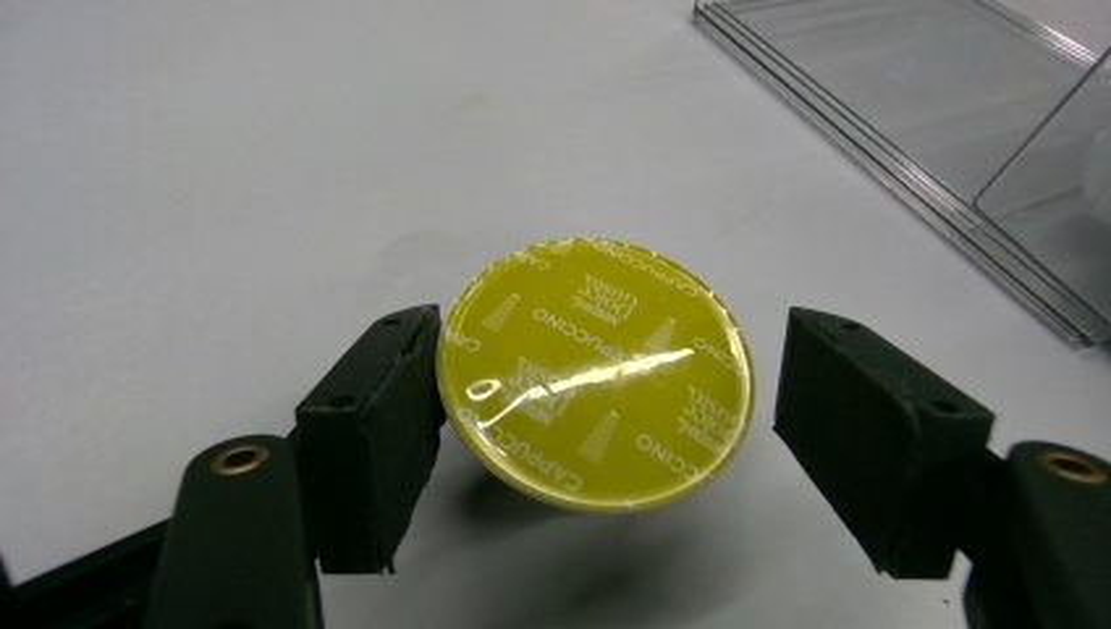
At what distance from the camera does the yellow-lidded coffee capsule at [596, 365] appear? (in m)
Approx. 0.103 m
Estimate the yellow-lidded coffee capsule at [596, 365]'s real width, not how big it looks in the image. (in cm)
Approx. 5.8 cm
